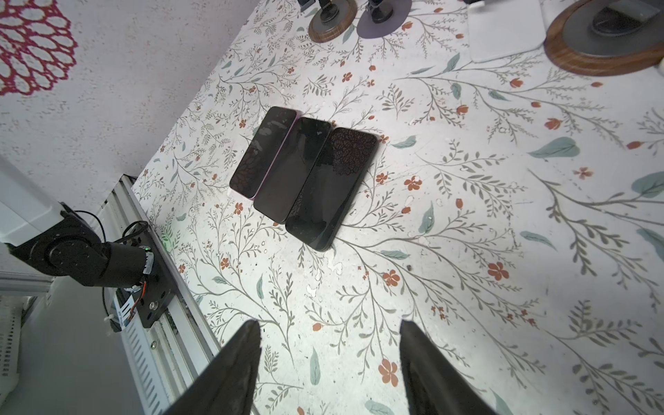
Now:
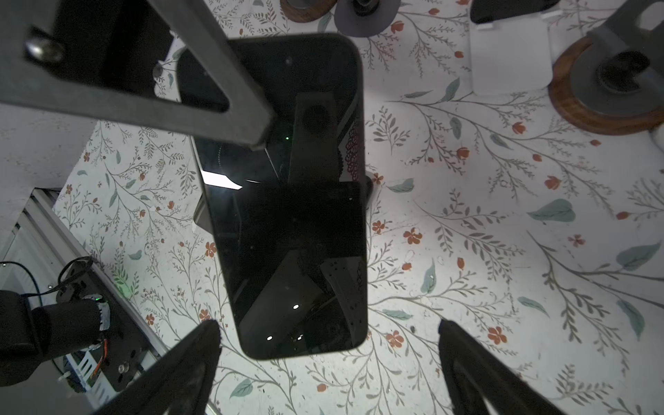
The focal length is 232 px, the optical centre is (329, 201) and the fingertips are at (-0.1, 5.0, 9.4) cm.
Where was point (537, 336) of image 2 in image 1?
[543, 270]
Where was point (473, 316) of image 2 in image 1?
[472, 253]
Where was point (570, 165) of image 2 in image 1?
[570, 106]
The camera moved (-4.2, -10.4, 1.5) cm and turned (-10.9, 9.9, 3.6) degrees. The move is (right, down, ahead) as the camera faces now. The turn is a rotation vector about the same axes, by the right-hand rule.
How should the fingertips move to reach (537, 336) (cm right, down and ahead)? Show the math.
In image 1: (543, 270)
Lens distortion: small
With the camera's turn undone = (543, 270) rotated by (10.9, -9.9, -3.6) degrees = (476, 208)
Shift in y = 208 - 336 = -128 px
Pixels from centre = 208 - 201 = 7 px
Depth = (focal length * move down - pixels from centre * move ahead) / shift = (232 * (-10.4) - 7 * 1.5) / (-128) = (-2412.8 - 10.5) / (-128) = -2423.3 / (-128) = 18.9 cm
Right of the camera: about 17.0 cm
Down from the camera: about 10.3 cm
From the fingertips = (right, down, depth) - fingertips = (17.0, 10.3, 18.9) - (-0.1, 5.0, 9.4) = (17.1, 5.3, 9.5) cm
Would closing now pinch that exact spot? no
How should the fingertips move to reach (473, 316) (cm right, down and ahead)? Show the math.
In image 1: (472, 253)
Lens distortion: small
With the camera's turn undone = (472, 253) rotated by (10.9, -9.9, -3.6) degrees = (421, 199)
Shift in y = 199 - 316 = -117 px
Pixels from centre = 199 - 201 = -2 px
Depth = (focal length * move down - pixels from centre * move ahead) / shift = (232 * (-10.4) - (-2) * 1.5) / (-117) = (-2412.8 - (-3)) / (-117) = -2409.8 / (-117) = 20.6 cm
Right of the camera: about 12.8 cm
Down from the camera: about 9.6 cm
From the fingertips = (right, down, depth) - fingertips = (12.8, 9.6, 20.6) - (-0.1, 5.0, 9.4) = (12.9, 4.6, 11.2) cm
Would closing now pinch that exact spot? no
